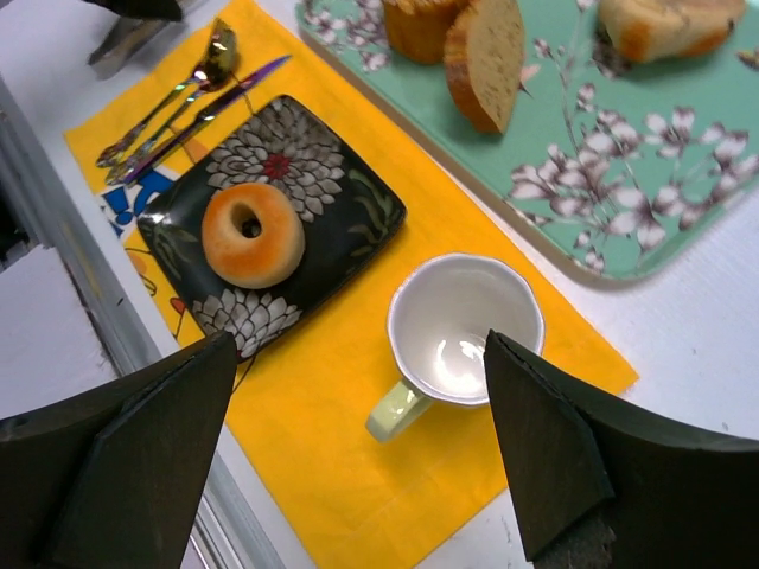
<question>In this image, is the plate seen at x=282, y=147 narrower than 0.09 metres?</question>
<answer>No.</answer>
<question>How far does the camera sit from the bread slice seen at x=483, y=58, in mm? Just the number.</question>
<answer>354</answer>
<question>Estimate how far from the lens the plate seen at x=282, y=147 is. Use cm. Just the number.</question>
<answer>43.4</answer>
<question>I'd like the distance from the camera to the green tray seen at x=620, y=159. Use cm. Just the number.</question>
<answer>37.5</answer>
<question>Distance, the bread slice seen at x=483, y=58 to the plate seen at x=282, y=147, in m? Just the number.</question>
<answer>0.193</answer>
